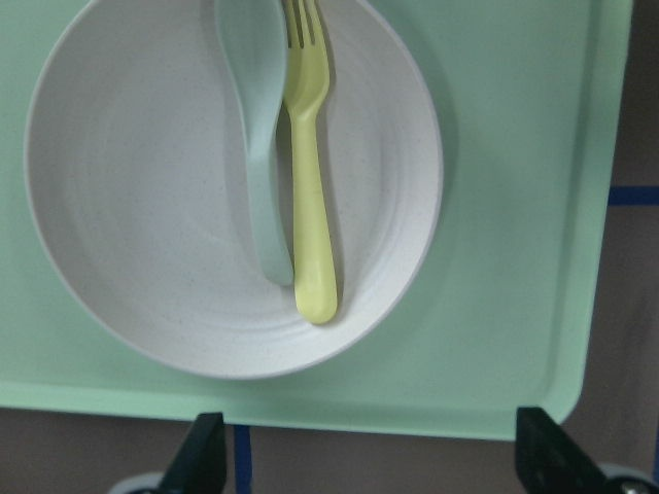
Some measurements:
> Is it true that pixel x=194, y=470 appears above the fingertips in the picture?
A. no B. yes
A
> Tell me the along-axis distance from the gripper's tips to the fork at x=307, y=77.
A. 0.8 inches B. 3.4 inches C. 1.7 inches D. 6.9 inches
B
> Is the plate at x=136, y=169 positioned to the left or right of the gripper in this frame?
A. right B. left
B
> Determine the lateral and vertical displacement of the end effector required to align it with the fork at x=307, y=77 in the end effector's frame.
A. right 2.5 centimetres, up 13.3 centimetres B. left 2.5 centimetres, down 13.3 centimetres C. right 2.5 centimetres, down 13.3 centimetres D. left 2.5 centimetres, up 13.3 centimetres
D
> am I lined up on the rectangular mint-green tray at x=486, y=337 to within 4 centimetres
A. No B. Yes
A
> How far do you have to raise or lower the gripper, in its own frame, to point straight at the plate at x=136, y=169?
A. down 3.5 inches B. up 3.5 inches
B
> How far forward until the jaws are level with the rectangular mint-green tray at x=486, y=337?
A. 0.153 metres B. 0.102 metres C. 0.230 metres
B
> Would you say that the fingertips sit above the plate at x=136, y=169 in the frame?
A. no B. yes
A
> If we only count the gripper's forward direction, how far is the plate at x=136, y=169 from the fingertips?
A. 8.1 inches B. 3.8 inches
B
